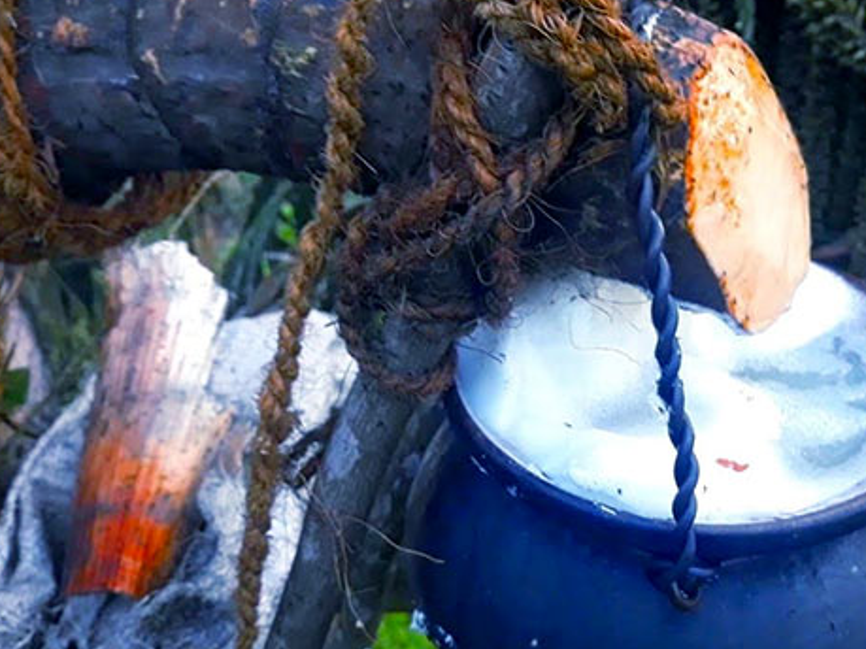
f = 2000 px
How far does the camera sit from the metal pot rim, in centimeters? 67.4
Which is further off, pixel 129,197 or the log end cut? pixel 129,197
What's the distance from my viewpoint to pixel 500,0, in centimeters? 64.4
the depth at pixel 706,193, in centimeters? 67.1
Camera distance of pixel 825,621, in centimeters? 70.6
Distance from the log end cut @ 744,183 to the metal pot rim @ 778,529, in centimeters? 11.8
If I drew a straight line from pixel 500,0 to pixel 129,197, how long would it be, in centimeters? 22.7
